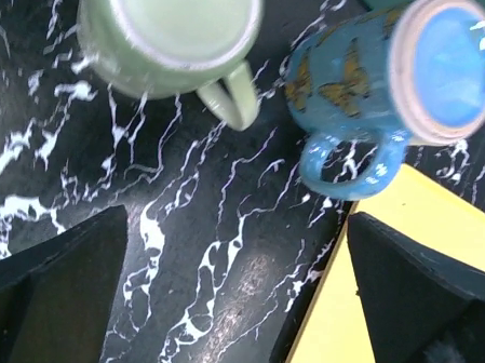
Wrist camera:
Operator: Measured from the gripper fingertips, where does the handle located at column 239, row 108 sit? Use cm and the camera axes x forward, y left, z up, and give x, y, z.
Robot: (8.9, 0.0, 5.2)
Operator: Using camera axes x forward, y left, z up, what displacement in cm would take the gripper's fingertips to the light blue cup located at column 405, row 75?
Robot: (6.4, -8.5, 6.6)
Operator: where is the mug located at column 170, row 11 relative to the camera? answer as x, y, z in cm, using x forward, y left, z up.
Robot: (18.6, 3.2, 6.8)
